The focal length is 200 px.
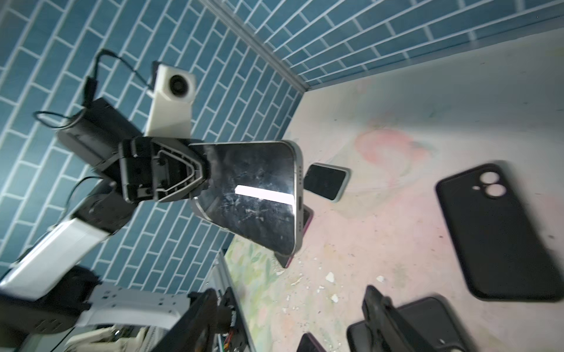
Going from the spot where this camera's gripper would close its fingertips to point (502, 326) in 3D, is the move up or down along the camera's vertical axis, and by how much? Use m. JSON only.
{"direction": "down", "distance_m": 0.090}

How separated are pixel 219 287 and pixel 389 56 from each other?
33.66 inches

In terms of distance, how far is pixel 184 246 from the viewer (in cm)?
77.4

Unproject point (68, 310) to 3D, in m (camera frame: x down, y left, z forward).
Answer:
(0.202, 0.376, 0.340)

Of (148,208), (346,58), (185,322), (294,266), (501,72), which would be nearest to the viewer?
(185,322)

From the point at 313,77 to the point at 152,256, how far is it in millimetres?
866

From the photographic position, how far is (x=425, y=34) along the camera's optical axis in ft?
1.326

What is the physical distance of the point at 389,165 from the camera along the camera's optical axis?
38.5 centimetres

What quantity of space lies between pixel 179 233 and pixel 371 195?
695 mm

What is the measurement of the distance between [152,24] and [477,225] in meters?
0.866

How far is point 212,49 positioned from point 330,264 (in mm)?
717

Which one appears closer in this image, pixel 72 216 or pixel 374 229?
pixel 72 216

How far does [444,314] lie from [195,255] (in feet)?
2.635

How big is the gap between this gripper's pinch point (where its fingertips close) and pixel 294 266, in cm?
40.5

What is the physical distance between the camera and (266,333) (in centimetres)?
46.5

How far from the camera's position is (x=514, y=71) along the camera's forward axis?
0.948 feet

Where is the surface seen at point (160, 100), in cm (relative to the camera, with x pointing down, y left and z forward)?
(-7.7, 12.4, 19.4)

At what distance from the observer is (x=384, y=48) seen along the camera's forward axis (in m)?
0.483

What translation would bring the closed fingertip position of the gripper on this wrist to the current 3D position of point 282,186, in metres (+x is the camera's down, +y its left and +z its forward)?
(-0.049, 0.001, 0.015)

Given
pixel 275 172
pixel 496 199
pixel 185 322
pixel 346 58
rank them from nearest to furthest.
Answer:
pixel 185 322 < pixel 275 172 < pixel 496 199 < pixel 346 58

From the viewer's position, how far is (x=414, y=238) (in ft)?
0.998

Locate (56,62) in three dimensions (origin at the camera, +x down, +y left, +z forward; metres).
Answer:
(-0.293, 0.590, 0.511)

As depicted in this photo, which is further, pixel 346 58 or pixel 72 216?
pixel 346 58

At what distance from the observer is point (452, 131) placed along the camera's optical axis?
1.052 feet

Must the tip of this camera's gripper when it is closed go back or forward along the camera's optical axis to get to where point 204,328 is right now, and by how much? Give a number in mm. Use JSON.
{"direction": "back", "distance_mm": 18}

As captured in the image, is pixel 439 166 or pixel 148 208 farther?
pixel 148 208

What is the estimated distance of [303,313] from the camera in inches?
16.05
